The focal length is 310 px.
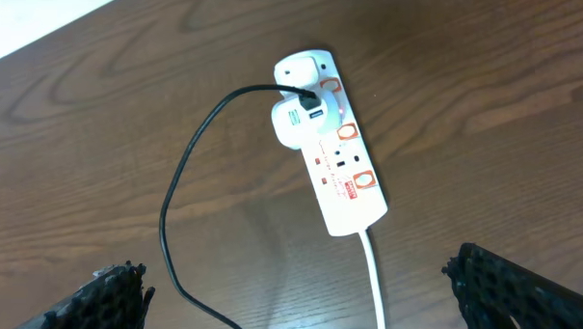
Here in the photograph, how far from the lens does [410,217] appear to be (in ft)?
1.099

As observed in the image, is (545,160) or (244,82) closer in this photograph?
(545,160)

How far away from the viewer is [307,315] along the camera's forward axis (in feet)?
1.142

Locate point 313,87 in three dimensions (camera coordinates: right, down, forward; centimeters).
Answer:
(2.4, -8.4, 34.3)

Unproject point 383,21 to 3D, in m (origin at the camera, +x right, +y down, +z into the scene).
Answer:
(0.106, -0.166, 0.364)

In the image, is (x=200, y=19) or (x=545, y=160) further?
(x=200, y=19)

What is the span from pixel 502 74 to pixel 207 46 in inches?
13.74

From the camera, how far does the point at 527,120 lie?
320mm

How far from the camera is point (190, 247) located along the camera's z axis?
0.389 m

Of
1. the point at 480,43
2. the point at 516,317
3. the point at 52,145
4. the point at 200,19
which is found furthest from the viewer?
the point at 52,145

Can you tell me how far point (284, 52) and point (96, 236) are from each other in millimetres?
356

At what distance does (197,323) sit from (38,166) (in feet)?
1.120

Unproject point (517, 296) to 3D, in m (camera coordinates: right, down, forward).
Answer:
(0.050, 0.029, 0.069)

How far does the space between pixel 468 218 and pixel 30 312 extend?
1.940 ft

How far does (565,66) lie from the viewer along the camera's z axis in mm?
317

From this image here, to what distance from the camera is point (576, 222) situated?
0.300m

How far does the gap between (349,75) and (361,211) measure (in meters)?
0.158

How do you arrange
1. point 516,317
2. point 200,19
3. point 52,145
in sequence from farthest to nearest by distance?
point 52,145
point 200,19
point 516,317

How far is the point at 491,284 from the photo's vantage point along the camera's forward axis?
3.03 inches

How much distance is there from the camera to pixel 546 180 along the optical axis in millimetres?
310

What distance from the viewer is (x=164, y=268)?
39.5 cm

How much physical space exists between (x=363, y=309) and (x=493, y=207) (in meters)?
0.170

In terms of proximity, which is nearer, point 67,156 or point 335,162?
point 335,162
